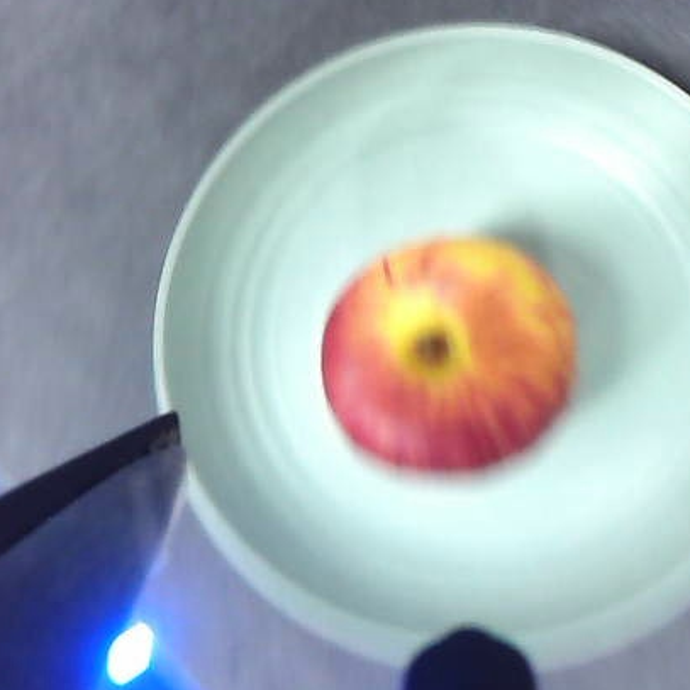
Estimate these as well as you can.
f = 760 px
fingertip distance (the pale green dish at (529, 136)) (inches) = 5.5
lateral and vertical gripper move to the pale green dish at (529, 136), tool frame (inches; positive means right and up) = [0.9, 1.1]
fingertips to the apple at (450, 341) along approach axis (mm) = 57
